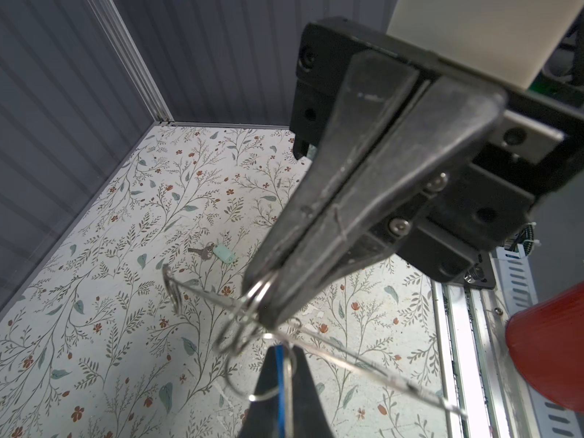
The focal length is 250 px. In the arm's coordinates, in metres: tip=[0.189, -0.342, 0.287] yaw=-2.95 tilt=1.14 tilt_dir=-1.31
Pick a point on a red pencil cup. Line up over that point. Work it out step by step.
Red pencil cup: at (571, 336)
Going straight down, the gripper lands at: (281, 361)
Error right in the picture ~ 0.256 m
Error up in the picture ~ 0.042 m
Picture right, in the arm's axes = (cos(yaw), sin(yaw)) = (cos(-2.95), sin(-2.95)) = (-0.982, -0.190)
Picture up, in the arm's axes = (-sin(yaw), cos(yaw)) = (0.190, -0.982)
Move = error right * picture right + error up * picture up = 0.256 * (-0.982, -0.190) + 0.042 * (0.190, -0.982) = (-0.243, -0.090) m
Target = tip + move = (0.189, -0.342) + (-0.243, -0.090) = (-0.054, -0.432) m
Length of the move = sqrt((-0.243)**2 + (-0.090)**2) = 0.259 m
Already lined up (within 0.02 m)? 0.259 >= 0.02, so no
